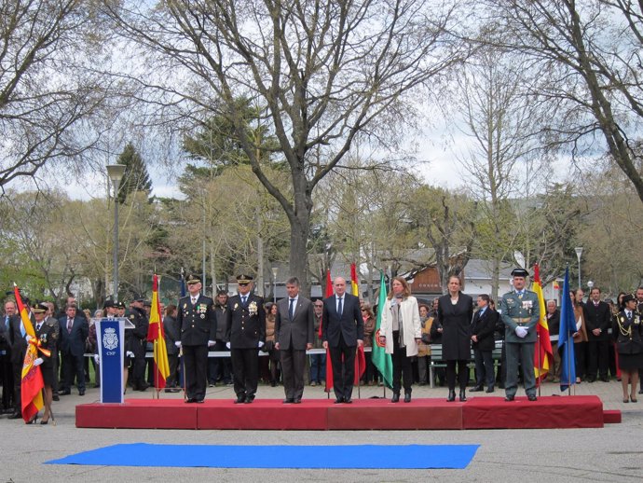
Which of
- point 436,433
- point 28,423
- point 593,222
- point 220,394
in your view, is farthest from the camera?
point 593,222

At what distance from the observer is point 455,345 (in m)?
13.4

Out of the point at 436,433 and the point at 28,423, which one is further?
the point at 28,423

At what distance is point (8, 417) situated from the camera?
1611cm

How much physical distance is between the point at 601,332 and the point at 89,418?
36.0ft

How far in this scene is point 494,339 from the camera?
1816cm

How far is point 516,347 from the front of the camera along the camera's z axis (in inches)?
528

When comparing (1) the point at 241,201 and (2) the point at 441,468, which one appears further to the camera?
(1) the point at 241,201

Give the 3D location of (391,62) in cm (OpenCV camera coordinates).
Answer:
(160, -408, 1959)

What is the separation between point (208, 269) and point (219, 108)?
138 ft

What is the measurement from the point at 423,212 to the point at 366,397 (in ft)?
88.8

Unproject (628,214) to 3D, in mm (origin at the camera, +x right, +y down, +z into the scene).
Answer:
(18563, -1606, 52031)

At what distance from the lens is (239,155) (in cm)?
4006

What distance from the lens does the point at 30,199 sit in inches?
1470

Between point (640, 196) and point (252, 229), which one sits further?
point (252, 229)

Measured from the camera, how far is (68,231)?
192 feet

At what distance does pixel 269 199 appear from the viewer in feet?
142

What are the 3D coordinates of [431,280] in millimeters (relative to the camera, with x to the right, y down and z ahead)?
(10224, 3581, 79688)

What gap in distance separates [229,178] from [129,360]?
96.8 feet

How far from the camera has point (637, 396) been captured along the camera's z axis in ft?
53.3

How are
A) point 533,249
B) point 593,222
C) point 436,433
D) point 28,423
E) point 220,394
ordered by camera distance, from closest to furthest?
point 436,433 < point 28,423 < point 220,394 < point 533,249 < point 593,222

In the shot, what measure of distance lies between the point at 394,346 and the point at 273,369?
718cm

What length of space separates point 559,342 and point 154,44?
423 inches
